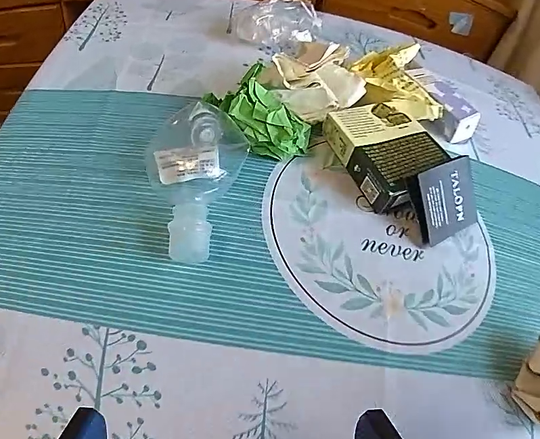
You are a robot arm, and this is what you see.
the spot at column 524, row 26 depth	59.8 centimetres
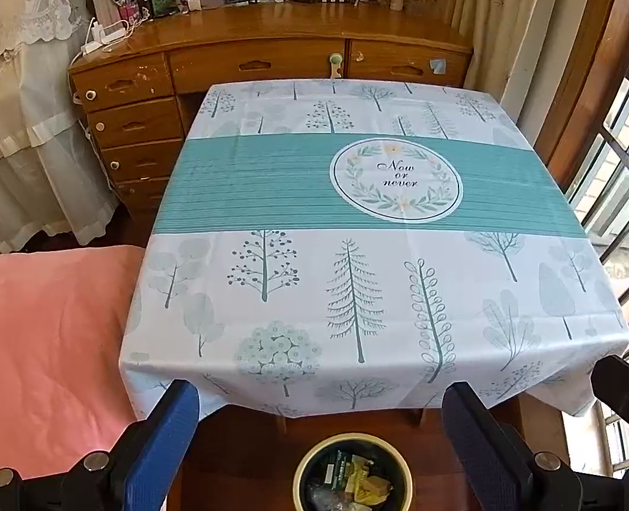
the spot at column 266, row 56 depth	87.1 centimetres
